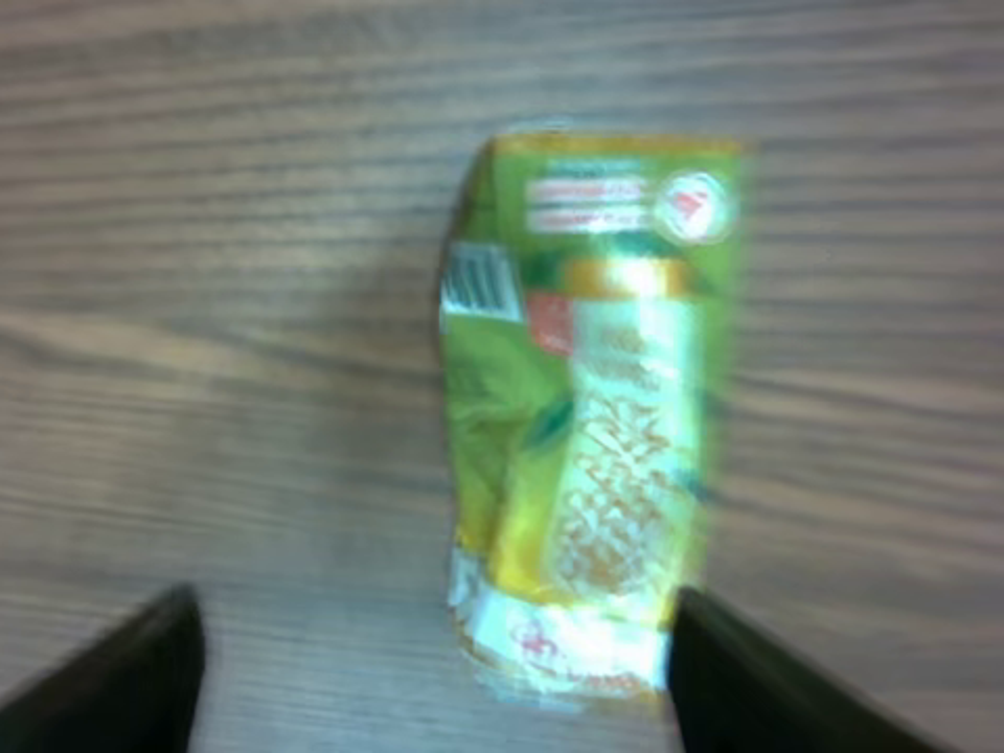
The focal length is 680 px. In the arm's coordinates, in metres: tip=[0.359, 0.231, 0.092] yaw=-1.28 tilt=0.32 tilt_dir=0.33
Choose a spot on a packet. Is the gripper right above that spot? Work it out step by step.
Packet: pixel (590, 588)
Going straight down, the gripper lands at: (438, 456)
Error right in the picture ≈ 0.030 m
Error up in the picture ≈ -0.011 m
Picture right, in the arm's axes = (cos(yaw), sin(yaw)) = (cos(-1.28), sin(-1.28)) = (0.287, -0.958)
Picture up, in the arm's axes = (-sin(yaw), cos(yaw)) = (0.958, 0.287)
Move = error right · picture right + error up · picture up = 0.030 · (0.287, -0.958) + (-0.011) · (0.958, 0.287) = (-0.002, -0.032) m
Target = tip + move = (0.359, 0.231) + (-0.002, -0.032) = (0.357, 0.199) m
Distance to move = √((-0.002)² + (-0.032)²) = 0.032 m
Lined up (within 0.02 m)? 0.032 ≥ 0.02, so no
